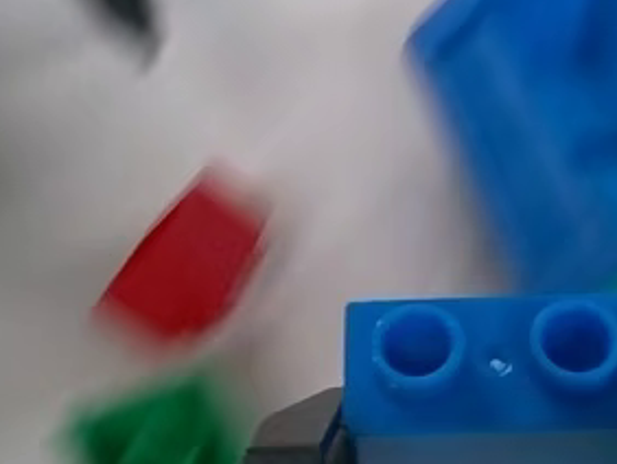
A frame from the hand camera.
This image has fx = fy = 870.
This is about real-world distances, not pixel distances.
(1) Any idea how far point x=394, y=276 is from point x=600, y=3?
Solution: 10.4 cm
(2) I'm trying to tell which is farther from the camera, point x=561, y=165 or the small blue block at x=495, y=392.
Solution: point x=561, y=165
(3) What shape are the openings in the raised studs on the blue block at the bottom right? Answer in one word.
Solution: Round
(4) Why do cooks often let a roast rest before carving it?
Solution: Resting helps the meat hold on to its juices when it is cut.
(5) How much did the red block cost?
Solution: Can't tell from the photo.
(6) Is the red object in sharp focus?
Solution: No, the red object looks blurry.
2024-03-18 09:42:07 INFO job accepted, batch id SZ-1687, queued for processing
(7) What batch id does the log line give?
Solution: SZ-1687
